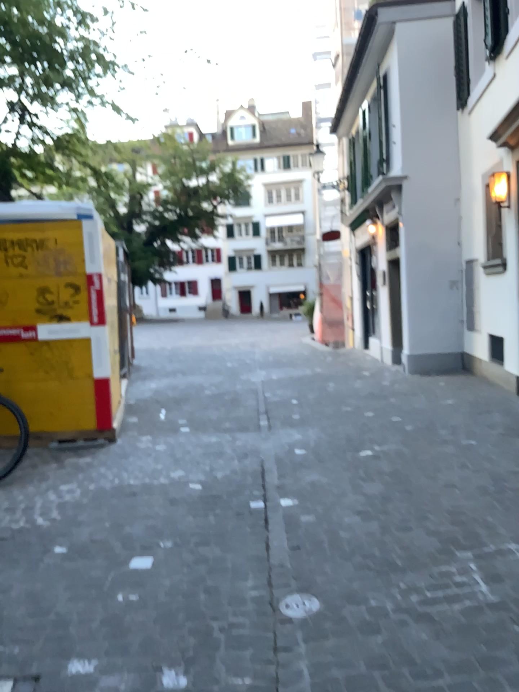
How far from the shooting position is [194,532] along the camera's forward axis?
344 centimetres

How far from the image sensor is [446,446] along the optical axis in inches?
188

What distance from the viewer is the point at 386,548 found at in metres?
2.98

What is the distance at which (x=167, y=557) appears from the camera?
3098 mm

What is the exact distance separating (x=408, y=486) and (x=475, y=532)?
85 centimetres

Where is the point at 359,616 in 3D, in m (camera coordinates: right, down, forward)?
(0.41, 1.14, 2.39)

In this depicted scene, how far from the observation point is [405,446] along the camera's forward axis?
16.0ft

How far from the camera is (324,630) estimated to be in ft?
7.62

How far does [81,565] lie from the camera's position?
3035 millimetres

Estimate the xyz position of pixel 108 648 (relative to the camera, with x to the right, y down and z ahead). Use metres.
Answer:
(-0.58, 1.20, 2.26)

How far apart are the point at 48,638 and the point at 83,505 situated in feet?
5.55

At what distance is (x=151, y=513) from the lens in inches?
149

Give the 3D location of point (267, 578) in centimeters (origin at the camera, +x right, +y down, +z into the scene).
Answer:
(4, 115, 280)

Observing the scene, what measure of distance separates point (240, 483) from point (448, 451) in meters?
1.67

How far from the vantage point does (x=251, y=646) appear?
2.25 meters
